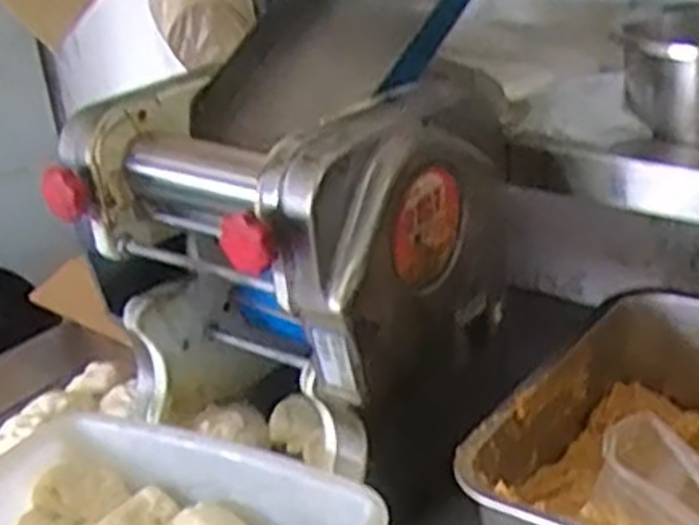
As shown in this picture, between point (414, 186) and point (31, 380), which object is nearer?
point (414, 186)

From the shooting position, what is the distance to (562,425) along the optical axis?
0.820m

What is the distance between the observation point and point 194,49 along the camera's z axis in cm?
98.3

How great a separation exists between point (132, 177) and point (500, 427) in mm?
384

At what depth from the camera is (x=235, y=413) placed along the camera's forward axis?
3.197ft

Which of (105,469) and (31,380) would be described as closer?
(105,469)

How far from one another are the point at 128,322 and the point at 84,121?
198mm

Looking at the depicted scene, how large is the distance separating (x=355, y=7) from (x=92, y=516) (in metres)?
0.579

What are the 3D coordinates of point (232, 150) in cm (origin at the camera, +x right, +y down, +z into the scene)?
(-11.1, -10.6, 92.0)

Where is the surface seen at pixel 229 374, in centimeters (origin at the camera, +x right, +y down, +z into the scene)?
(-12.5, 11.7, 99.4)

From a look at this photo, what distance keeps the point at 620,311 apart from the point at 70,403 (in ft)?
1.881

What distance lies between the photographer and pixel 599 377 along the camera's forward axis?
0.871 metres

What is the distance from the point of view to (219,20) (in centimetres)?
99.6

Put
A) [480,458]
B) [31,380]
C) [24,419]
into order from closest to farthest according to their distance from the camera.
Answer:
[480,458], [24,419], [31,380]

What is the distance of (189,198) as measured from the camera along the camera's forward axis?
0.894 metres

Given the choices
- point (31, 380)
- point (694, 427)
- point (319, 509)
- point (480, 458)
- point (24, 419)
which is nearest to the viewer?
point (480, 458)

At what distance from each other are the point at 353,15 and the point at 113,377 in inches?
18.40

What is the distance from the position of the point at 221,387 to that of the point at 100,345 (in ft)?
1.029

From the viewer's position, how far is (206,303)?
3.100 feet

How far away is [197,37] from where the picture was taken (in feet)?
3.234

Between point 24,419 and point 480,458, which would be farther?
point 24,419

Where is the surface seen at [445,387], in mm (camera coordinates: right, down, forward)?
(85, 110, 839)

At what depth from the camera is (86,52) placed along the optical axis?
174.9 centimetres
